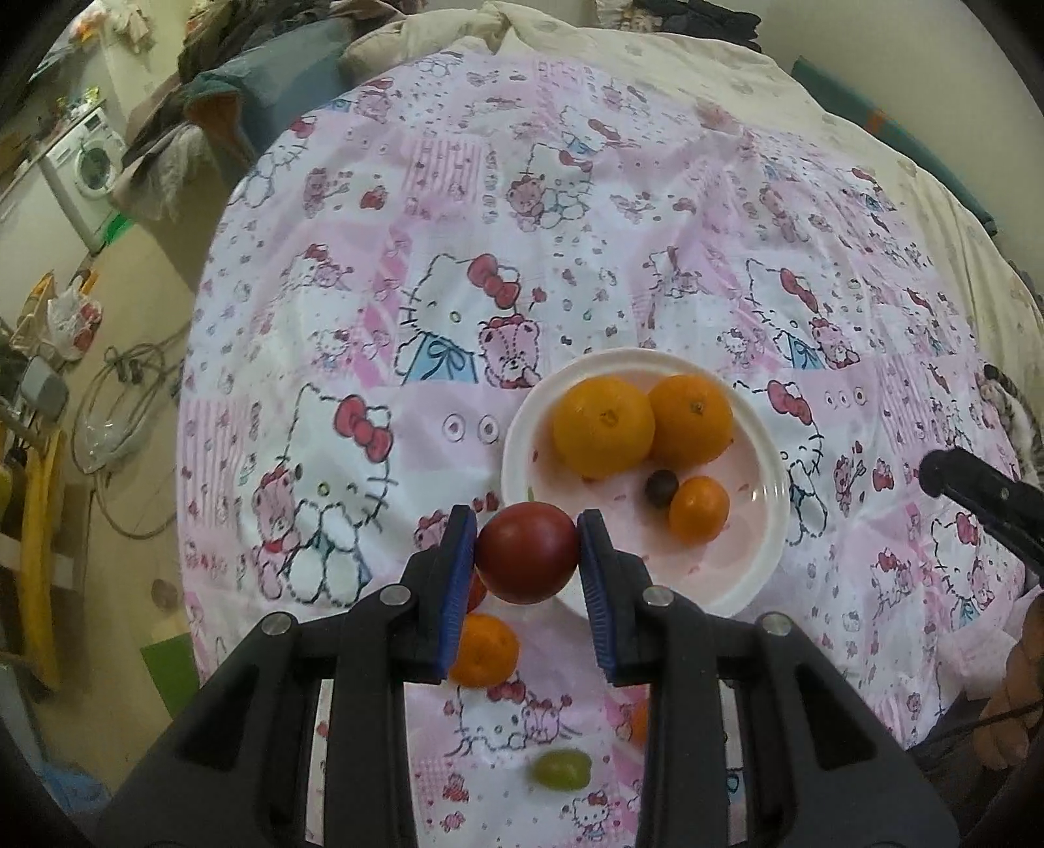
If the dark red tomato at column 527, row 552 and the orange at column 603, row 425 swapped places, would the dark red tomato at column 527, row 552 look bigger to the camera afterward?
no

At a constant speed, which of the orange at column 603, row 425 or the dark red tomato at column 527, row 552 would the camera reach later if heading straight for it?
the orange

